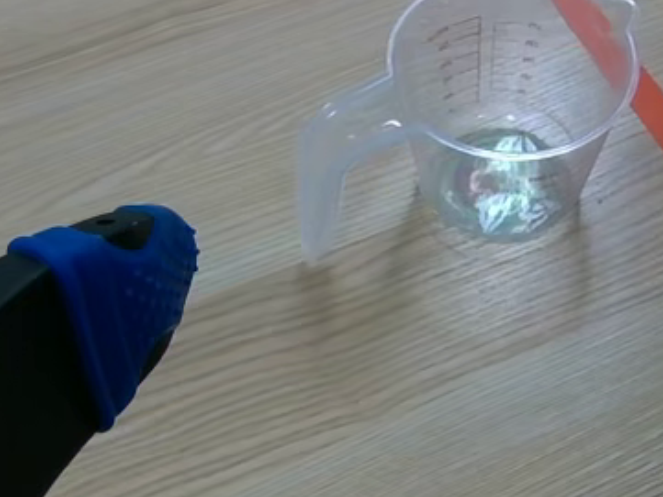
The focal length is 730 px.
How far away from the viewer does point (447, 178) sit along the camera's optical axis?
0.286 metres

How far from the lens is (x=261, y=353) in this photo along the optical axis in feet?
1.045

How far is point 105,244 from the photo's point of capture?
0.095 meters

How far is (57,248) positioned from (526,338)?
24.3 centimetres

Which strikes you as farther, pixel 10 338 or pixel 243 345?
pixel 243 345

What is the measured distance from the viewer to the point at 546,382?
0.955ft

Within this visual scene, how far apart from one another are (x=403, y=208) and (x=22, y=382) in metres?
0.265

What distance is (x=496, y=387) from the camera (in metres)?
0.294

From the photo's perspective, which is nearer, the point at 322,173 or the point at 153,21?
the point at 322,173

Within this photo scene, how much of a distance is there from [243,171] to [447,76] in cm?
11.1

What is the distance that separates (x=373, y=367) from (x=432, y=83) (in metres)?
0.129

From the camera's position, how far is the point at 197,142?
375 mm

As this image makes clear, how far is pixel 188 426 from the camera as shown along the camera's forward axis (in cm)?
30.9

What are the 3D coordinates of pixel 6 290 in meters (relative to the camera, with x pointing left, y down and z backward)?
(0.035, 0.004, -0.084)

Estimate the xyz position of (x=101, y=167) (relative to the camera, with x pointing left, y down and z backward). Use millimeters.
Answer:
(114, -41, -376)

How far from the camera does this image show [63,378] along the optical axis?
9.2 cm

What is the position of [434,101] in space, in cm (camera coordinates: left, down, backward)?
(-4.8, -6.9, -33.3)

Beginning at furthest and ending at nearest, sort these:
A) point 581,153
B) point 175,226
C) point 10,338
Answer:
1. point 581,153
2. point 175,226
3. point 10,338

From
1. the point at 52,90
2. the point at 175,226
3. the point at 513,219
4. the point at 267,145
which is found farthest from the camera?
the point at 52,90

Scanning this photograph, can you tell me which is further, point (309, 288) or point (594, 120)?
point (309, 288)

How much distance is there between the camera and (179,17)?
0.417 metres

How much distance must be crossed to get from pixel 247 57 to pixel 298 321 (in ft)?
0.519

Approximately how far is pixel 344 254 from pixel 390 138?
0.078m
